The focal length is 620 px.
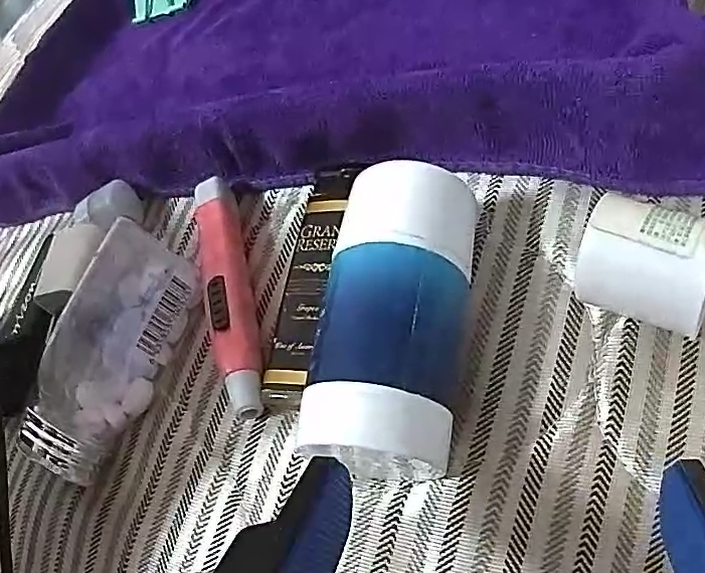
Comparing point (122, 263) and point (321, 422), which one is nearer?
point (321, 422)

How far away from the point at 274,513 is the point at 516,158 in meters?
0.121

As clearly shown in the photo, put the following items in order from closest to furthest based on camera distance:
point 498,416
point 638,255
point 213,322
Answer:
point 638,255
point 498,416
point 213,322

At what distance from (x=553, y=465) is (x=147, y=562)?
0.123 meters

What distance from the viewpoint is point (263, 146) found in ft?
0.659

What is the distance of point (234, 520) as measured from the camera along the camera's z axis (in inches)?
6.42

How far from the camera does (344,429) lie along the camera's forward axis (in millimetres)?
128

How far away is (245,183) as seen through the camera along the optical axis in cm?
22.0

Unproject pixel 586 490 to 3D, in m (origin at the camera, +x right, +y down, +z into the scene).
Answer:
(0.053, 0.048, 0.131)

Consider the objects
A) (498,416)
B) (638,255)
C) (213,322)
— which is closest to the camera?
(638,255)

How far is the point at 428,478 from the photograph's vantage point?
0.467ft

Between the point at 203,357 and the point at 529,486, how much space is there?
110 mm

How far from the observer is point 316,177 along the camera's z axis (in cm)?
20.7

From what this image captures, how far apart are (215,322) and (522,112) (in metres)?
0.106

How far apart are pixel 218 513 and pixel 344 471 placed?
6.9 cm

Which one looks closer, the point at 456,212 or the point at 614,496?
the point at 614,496

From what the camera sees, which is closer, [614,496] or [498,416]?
[614,496]

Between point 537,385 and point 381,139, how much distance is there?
0.286 feet

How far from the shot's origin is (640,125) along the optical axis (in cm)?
14.4

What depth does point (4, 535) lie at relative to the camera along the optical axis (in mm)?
194

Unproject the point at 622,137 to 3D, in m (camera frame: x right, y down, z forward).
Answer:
(0.070, -0.041, 0.149)

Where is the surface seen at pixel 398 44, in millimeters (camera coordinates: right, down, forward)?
(15, -95, 231)

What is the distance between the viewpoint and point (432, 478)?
0.142 m
